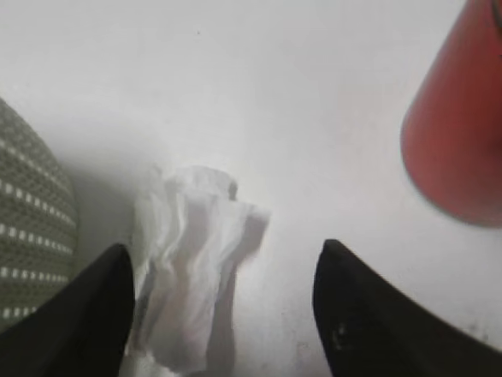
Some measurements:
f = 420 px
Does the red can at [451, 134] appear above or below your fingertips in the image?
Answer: Above
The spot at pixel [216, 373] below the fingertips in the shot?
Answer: Yes
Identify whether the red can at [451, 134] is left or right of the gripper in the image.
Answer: Right
